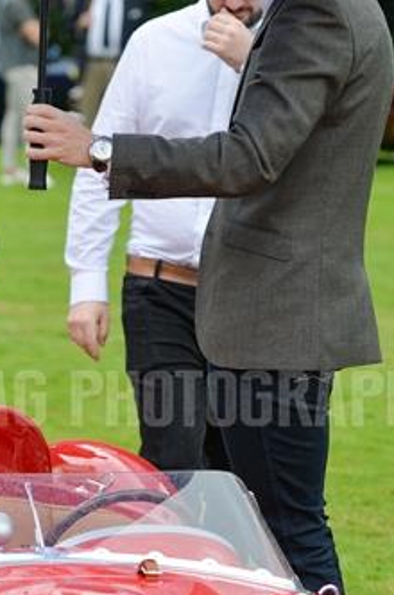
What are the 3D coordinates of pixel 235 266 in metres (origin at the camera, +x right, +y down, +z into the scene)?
(0.09, -0.07, 4.71)

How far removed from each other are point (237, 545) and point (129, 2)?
16.1 meters

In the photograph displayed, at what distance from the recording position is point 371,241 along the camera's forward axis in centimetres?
1570

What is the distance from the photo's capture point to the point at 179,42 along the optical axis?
565 centimetres

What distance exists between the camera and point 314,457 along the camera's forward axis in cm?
482

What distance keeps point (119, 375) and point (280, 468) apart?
19.0 feet

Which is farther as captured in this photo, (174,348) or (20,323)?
(20,323)

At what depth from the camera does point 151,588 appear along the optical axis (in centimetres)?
399

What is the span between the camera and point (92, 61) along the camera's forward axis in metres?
19.8

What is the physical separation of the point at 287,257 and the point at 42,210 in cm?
1283

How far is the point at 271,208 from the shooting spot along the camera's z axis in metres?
4.64

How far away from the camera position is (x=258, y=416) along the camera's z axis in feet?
15.6

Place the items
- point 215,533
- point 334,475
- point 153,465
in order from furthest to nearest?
point 334,475 > point 153,465 > point 215,533

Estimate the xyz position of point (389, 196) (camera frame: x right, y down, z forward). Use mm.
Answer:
(1831, -960, 18989)

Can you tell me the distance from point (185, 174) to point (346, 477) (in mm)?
4257

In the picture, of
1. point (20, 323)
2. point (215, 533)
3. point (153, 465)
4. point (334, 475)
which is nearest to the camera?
point (215, 533)

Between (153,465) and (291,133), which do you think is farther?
(153,465)

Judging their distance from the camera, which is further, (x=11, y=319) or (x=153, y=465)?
(x=11, y=319)

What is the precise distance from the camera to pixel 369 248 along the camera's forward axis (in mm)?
15562

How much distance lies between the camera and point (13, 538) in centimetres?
422

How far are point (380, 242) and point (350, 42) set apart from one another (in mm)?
11268

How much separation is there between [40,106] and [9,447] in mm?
886

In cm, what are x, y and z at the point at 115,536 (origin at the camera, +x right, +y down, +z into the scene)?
(-17, 51, 422)
